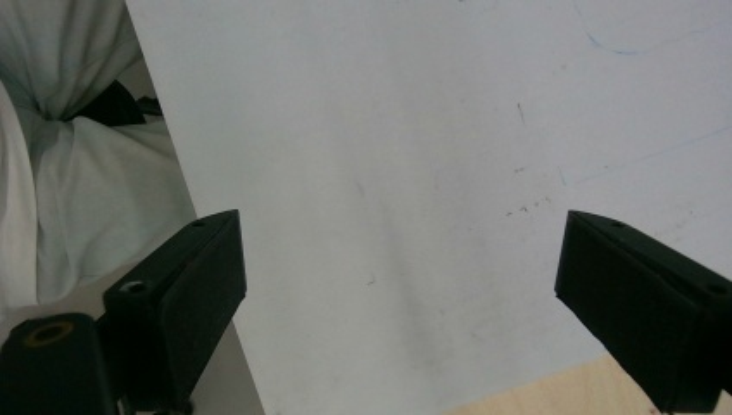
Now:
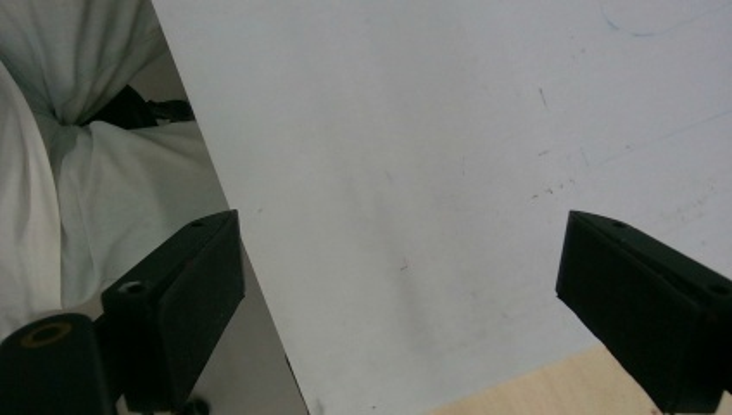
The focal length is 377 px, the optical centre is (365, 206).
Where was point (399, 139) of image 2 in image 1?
[372, 150]
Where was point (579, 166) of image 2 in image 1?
[555, 185]
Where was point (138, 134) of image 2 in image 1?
[120, 131]
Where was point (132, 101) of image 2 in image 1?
[119, 97]
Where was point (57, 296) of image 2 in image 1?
[33, 292]
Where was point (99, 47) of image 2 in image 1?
[85, 42]
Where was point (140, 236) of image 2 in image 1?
[118, 234]
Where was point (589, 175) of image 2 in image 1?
[566, 194]
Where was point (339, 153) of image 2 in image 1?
[310, 162]
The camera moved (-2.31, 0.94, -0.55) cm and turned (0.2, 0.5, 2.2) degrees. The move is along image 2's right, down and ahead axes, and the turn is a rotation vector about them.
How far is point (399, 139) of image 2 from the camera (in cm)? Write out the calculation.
Match in image 1: (372, 150)
Lens distortion: small
Without the rotation = (372, 150) rotated by (-0.2, -0.5, -2.2) degrees = (367, 151)
Shift in x = 367 - 399 = -32 px
Pixels from centre = 367 - 365 = 2 px
Depth = (focal length * move right - pixels from centre * move ahead) / shift = (377 * (-2.31) - 2 * (-0.55)) / (-32) = (-870.87 - (-1.1)) / (-32) = -869.77 / (-32) = 27.2 cm
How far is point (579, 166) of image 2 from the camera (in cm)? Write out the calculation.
Match in image 1: (555, 185)
Lens distortion: small
Without the rotation = (555, 185) rotated by (-0.2, -0.5, -2.2) degrees = (550, 179)
Shift in x = 550 - 579 = -29 px
Pixels from centre = 550 - 365 = 185 px
Depth = (focal length * move right - pixels from centre * move ahead) / shift = (377 * (-2.31) - 185 * (-0.55)) / (-29) = (-870.87 - (-101.75)) / (-29) = -769.12 / (-29) = 26.5 cm
